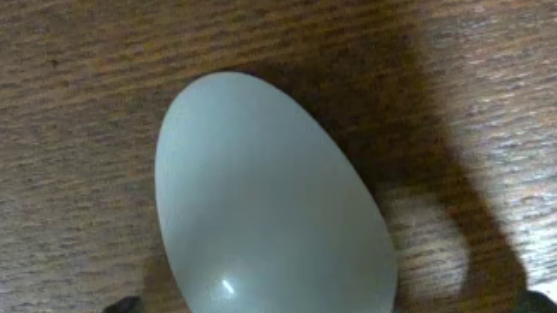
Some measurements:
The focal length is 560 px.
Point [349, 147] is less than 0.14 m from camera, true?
Yes.

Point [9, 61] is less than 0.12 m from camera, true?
Yes.

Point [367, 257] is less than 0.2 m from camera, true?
Yes.

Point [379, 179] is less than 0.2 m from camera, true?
Yes.

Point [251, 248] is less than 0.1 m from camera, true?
Yes.

